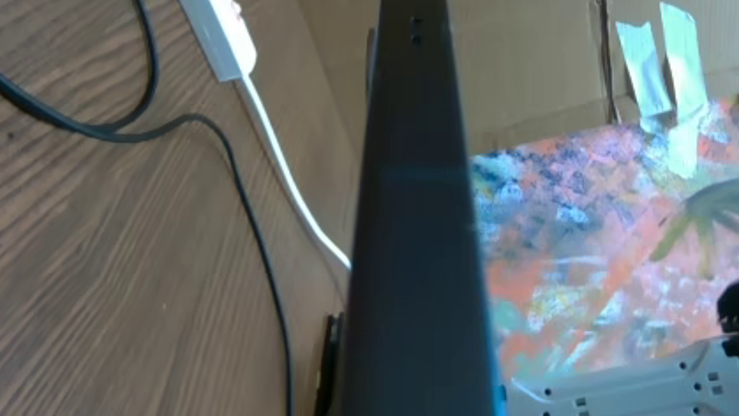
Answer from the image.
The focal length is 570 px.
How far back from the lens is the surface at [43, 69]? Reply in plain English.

The camera is 0.298 metres from the surface at [43, 69].

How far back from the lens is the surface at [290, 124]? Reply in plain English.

The camera is 0.669 metres from the surface at [290, 124].

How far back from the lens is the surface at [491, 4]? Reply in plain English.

The camera is 0.860 metres from the surface at [491, 4].

